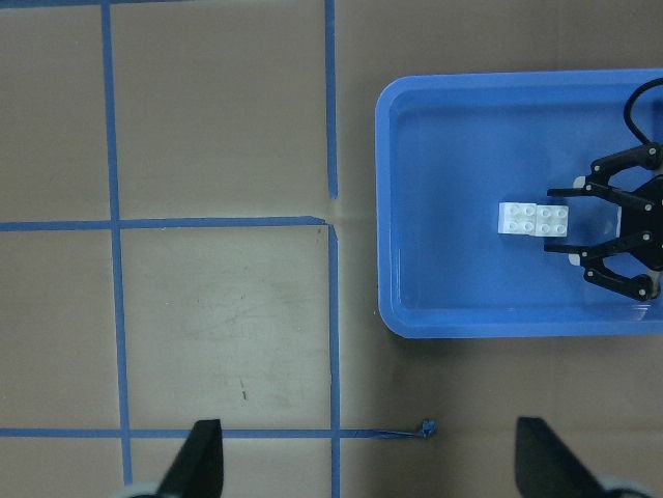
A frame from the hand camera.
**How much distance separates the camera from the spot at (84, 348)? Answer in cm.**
52.3 cm

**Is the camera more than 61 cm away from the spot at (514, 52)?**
no

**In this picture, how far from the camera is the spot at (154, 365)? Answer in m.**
0.520 m

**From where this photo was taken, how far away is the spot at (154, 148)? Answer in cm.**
50.2 cm

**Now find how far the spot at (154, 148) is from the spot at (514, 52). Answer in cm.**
37.6 cm

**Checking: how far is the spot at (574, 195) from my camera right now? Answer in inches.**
18.0 in

